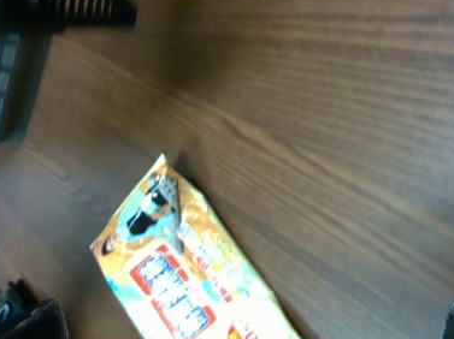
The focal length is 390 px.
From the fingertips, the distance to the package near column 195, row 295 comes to 26.1 centimeters.
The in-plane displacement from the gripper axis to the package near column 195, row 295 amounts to 5.1 centimeters to the left and 16.4 centimeters down.
